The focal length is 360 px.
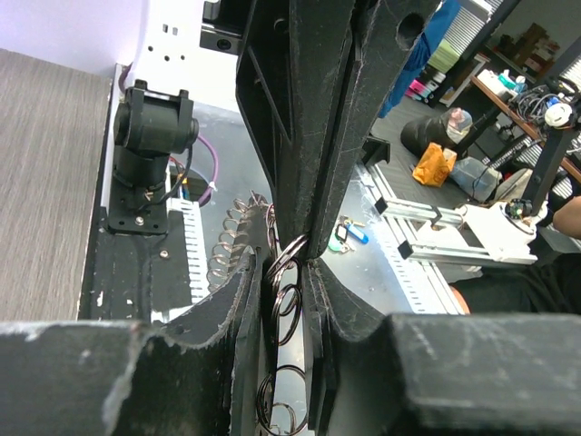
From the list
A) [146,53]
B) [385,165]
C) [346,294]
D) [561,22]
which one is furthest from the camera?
[561,22]

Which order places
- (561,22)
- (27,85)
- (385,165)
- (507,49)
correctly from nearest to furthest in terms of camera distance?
(27,85)
(385,165)
(561,22)
(507,49)

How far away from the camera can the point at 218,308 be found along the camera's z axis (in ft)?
0.286

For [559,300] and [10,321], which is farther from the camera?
[559,300]

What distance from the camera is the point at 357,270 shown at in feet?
1.907

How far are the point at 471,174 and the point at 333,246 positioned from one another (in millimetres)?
2937

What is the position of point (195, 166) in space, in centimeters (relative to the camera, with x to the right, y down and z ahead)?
(-15.4, -8.6, 57.5)

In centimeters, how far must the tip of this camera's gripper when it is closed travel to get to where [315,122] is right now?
6.3

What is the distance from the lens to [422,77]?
423.9 centimetres

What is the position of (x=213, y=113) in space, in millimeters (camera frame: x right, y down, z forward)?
(-152, -208, 699)

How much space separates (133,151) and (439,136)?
299.4 cm

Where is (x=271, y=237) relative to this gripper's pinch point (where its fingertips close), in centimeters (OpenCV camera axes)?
(-0.5, -1.1, 0.3)

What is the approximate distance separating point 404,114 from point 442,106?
881 millimetres

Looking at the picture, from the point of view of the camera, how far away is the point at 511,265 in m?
0.809

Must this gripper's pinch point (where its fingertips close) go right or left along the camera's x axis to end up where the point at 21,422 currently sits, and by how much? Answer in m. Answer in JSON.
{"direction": "left", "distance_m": 0.019}

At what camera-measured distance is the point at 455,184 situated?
10.582ft

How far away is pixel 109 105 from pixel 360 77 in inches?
23.44

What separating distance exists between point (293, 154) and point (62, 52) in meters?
0.674

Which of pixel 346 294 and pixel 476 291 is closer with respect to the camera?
pixel 346 294

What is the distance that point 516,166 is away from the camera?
3.225 meters

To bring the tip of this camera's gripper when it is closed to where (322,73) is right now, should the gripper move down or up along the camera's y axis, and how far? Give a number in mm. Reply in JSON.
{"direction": "up", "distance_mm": 61}

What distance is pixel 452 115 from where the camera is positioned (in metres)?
2.916

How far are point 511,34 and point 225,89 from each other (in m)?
4.691

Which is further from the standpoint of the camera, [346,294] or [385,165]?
[385,165]

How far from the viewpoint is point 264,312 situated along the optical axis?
4.39 inches

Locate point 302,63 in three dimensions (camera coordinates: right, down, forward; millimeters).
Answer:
(3, -45, 101)

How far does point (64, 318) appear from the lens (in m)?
0.342
